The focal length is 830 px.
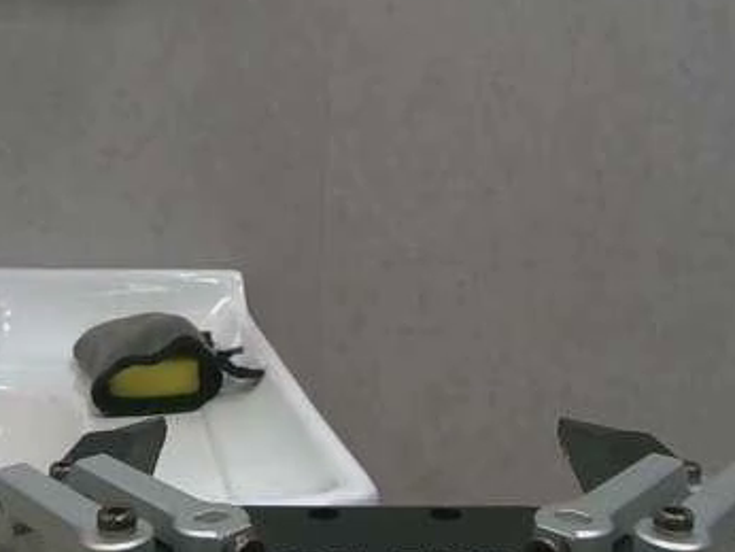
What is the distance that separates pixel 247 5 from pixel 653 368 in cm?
59.3

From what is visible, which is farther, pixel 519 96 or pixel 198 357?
pixel 519 96

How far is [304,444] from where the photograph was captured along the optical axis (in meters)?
0.448

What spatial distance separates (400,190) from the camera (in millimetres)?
835

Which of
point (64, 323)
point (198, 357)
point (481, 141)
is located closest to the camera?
point (198, 357)

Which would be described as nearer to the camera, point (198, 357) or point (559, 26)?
point (198, 357)

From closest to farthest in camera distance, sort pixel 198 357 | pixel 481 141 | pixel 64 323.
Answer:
pixel 198 357 → pixel 64 323 → pixel 481 141

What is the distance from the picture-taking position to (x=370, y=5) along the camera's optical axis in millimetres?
796

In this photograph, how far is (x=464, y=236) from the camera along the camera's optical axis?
0.863 metres

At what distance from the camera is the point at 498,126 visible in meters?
0.854

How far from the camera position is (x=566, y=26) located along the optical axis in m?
0.858

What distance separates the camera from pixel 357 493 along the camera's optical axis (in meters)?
0.387

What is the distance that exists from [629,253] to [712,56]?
0.768ft

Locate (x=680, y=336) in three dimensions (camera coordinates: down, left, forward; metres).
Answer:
(0.068, -0.352, 0.957)

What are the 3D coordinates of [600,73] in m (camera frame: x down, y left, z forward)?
(-0.215, -0.244, 0.878)

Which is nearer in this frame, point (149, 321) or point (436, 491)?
point (149, 321)

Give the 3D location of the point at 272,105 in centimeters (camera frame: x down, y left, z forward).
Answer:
(-16.4, 9.1, 78.4)

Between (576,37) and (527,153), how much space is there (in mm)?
132

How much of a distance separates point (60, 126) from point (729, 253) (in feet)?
2.402

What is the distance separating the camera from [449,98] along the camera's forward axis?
83.5cm

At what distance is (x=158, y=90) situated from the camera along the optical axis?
2.463ft

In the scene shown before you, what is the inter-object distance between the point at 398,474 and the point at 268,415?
1.325ft

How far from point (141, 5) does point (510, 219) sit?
1.395ft
